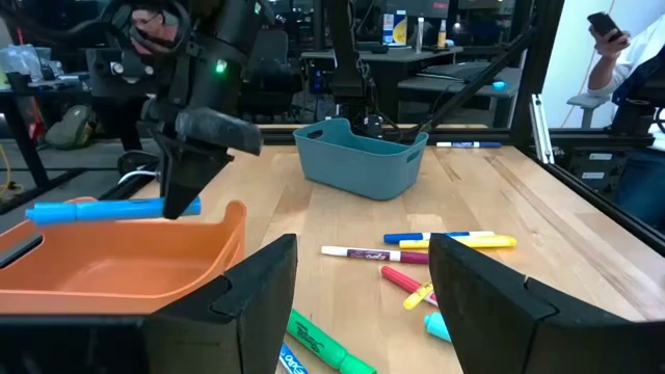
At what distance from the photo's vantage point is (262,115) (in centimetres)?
312.5

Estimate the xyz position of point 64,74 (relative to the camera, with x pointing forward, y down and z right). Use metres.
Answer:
(2.266, -0.792, -1.843)

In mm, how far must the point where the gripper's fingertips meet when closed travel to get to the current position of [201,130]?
173

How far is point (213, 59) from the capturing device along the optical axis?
0.274m

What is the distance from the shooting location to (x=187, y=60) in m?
0.265

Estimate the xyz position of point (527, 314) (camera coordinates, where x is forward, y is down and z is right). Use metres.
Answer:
(0.060, 0.022, 0.035)

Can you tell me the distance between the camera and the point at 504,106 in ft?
3.346

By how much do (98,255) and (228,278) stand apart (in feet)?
1.276

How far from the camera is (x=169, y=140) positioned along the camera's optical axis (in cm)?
27.3

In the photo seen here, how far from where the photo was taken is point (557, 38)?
0.650 metres

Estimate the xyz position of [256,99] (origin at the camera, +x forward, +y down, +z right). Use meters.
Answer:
(3.039, -0.825, -0.717)

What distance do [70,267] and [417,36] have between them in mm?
1407

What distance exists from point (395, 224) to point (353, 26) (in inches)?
14.46

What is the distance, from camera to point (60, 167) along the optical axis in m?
2.908

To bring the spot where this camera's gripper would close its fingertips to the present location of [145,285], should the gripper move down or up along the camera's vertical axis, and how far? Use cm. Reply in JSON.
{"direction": "down", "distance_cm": 7.9}

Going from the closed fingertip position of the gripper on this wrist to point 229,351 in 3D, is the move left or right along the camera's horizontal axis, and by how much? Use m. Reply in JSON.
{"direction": "left", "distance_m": 0.027}

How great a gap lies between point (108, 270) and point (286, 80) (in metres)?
2.941

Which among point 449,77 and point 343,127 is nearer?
point 343,127

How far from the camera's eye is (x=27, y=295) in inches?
8.92

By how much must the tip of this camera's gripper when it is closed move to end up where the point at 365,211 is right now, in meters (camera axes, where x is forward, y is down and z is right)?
(0.379, 0.011, 0.033)

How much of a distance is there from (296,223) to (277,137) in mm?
373

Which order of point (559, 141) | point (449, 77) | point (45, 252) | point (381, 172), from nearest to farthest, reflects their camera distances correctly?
point (45, 252) < point (381, 172) < point (559, 141) < point (449, 77)

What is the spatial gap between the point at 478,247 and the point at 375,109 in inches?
16.15

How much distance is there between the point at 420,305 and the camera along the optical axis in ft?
1.049

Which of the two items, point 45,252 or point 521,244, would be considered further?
point 521,244

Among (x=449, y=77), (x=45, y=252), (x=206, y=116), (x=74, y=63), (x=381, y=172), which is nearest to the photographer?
(x=206, y=116)
